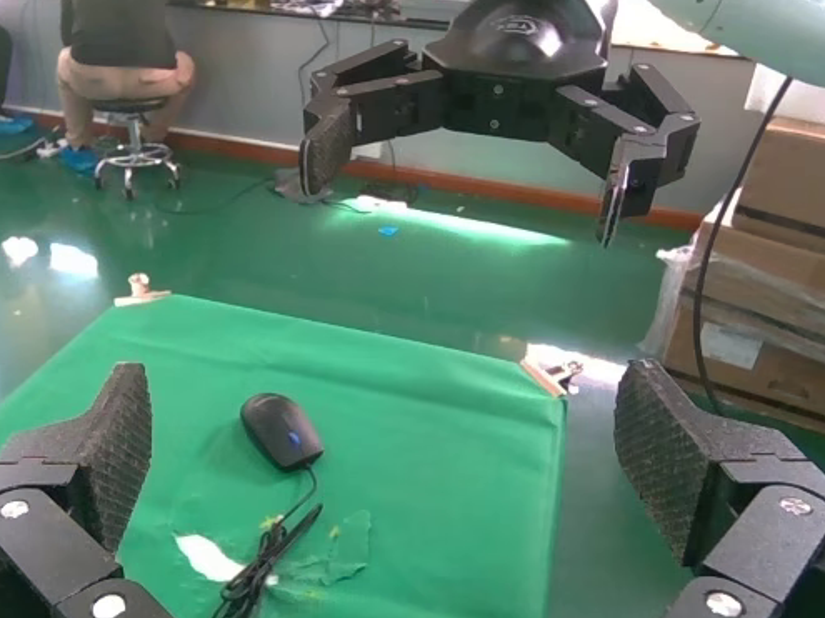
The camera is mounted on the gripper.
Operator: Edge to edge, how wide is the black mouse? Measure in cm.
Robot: 5.9 cm
